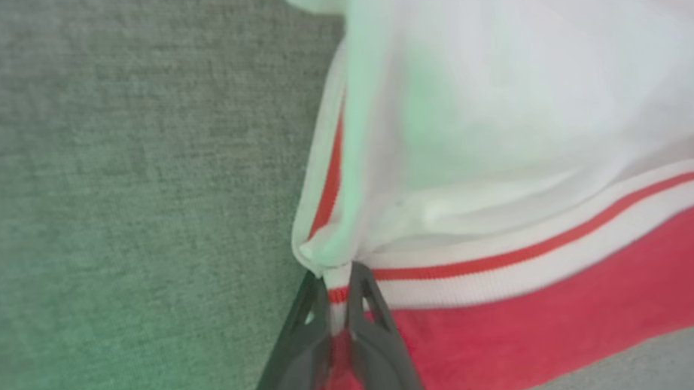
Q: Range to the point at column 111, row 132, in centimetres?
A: Somewhere near 7.4 centimetres.
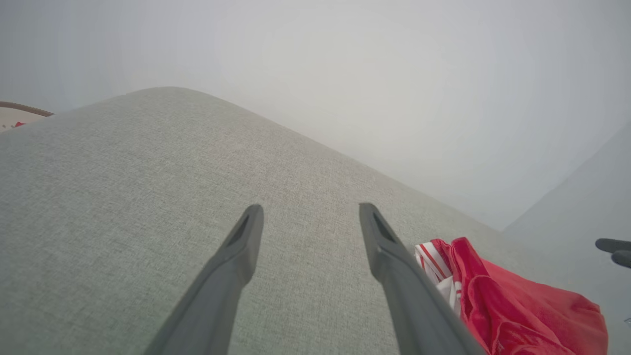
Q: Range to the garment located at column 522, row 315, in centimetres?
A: Somewhere near 18.7 centimetres.
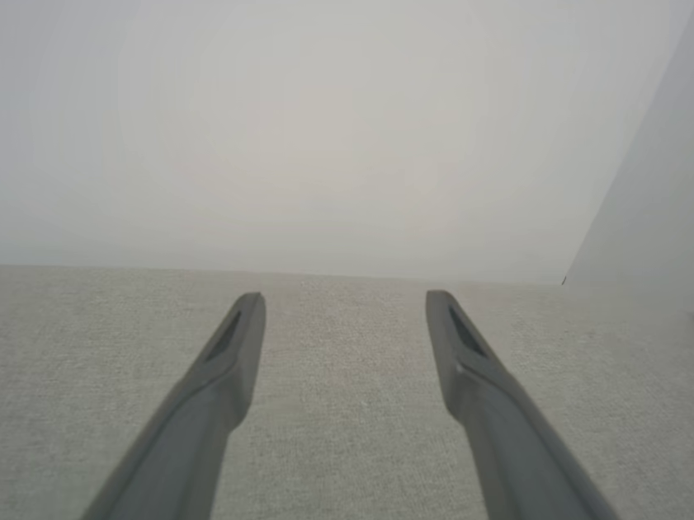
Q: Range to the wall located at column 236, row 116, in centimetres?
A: Somewhere near 45.0 centimetres.
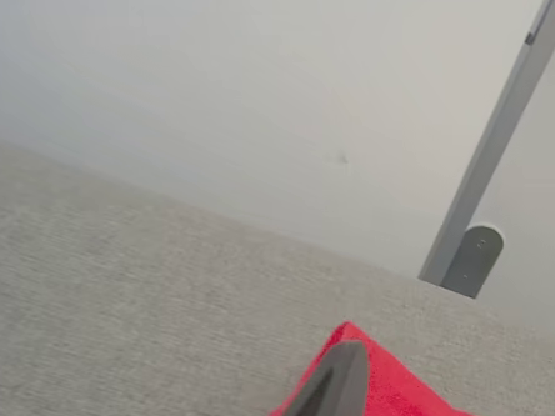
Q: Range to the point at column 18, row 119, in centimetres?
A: Somewhere near 59.0 centimetres.
